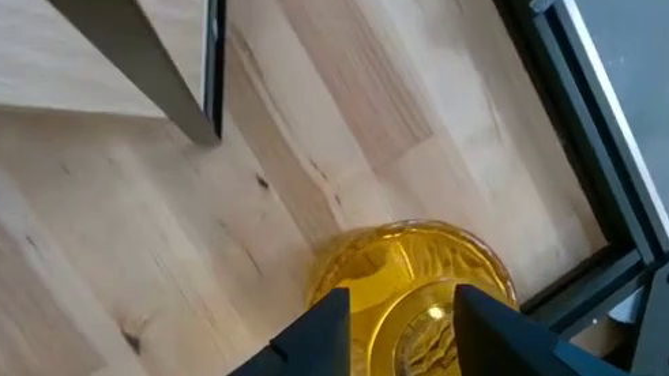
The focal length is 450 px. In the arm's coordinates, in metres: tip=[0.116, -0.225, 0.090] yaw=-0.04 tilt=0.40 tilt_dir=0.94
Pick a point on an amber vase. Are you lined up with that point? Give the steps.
Amber vase: at (410, 341)
Where the gripper would land: (378, 289)
Offset right in the image ~ 0.009 m
Offset up in the image ~ -0.014 m
Image right, in the arm's axes = (cos(yaw), sin(yaw)) = (cos(-0.04), sin(-0.04)) = (0.999, -0.040)
Image up, in the arm's axes = (-sin(yaw), cos(yaw)) = (0.040, 0.999)
Move = offset right * image right + offset up * image up = 0.009 * (0.999, -0.040) + (-0.014) * (0.040, 0.999) = (0.008, -0.014) m
Goal = tip + move = (0.116, -0.225) + (0.008, -0.014) = (0.124, -0.239) m
Length of the move = sqrt(0.008**2 + (-0.014)**2) = 0.016 m
Lined up (within 0.02 m)? 0.016 < 0.02, so yes
